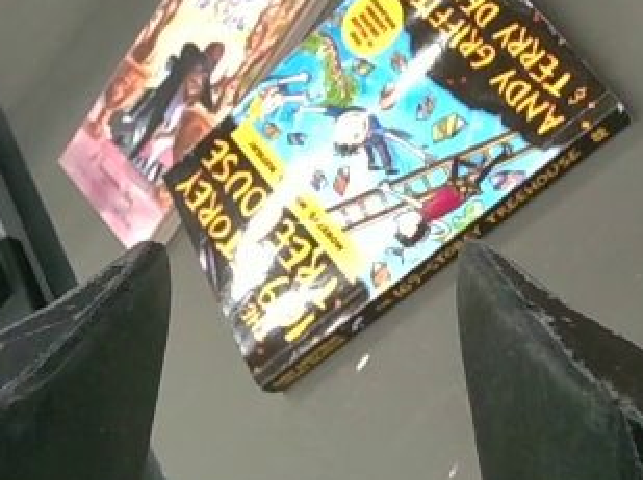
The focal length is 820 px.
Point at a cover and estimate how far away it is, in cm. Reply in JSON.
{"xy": [438, 100], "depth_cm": 35.4}
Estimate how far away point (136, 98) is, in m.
0.510
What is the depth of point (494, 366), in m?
0.116
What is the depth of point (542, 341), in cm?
9.6
